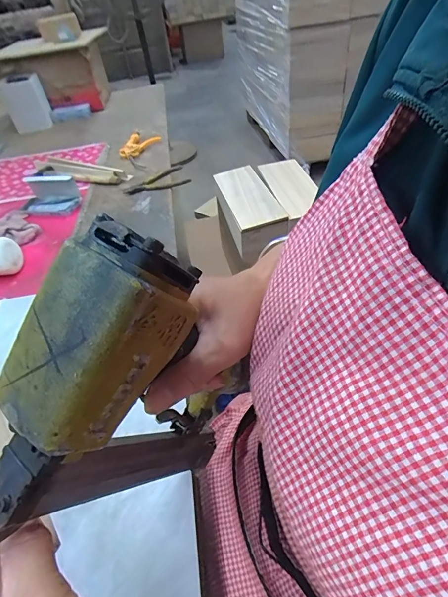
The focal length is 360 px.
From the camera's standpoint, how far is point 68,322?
155mm

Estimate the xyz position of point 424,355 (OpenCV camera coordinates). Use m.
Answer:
(0.077, 0.022, 0.138)

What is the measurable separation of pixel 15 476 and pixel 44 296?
0.089 m

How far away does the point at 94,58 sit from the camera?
4.269ft

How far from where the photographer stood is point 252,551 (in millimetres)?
295

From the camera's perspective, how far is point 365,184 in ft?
0.558

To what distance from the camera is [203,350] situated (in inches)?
8.69

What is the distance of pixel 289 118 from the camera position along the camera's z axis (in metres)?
1.908

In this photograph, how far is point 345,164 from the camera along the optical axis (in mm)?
213

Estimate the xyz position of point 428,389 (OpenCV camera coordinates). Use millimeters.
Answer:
(77, 34, 135)

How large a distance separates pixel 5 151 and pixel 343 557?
55.65 inches

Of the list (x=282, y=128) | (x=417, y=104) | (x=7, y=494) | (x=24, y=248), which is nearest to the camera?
(x=417, y=104)

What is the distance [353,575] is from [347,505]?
0.024 meters

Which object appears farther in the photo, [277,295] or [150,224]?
[150,224]

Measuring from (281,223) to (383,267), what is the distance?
61.5 cm

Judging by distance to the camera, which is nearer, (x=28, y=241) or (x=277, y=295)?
(x=277, y=295)

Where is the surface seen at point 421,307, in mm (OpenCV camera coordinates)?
(77, 4, 141)

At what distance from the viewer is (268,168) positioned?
942 mm

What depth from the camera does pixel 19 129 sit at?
121.5cm

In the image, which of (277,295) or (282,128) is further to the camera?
(282,128)

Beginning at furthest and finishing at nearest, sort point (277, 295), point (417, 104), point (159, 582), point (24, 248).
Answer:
point (24, 248)
point (159, 582)
point (277, 295)
point (417, 104)

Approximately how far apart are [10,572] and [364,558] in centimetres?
16.1

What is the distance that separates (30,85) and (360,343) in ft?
4.730
